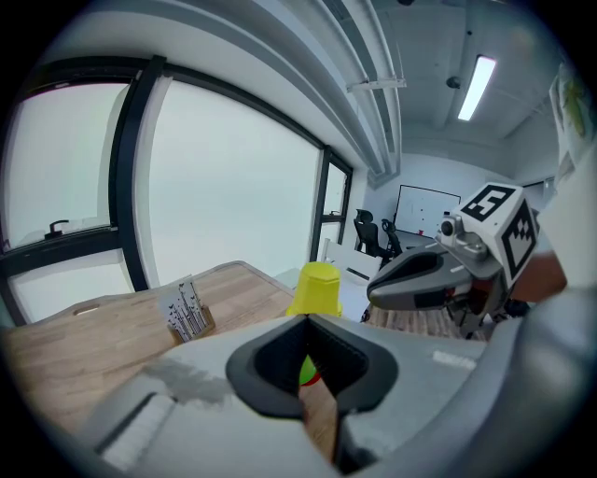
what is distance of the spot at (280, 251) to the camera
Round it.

Approximately 5 feet.

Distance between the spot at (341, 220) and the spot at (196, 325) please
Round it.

Roughly 8 feet in a straight line.

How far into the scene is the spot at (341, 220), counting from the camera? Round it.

It's about 7 feet away.

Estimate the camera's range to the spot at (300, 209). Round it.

Close to 5 feet.

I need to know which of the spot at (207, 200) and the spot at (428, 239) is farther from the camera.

Probably the spot at (428, 239).

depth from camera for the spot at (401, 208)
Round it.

Maybe 8 feet.

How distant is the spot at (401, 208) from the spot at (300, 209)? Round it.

That's roughly 7 feet.

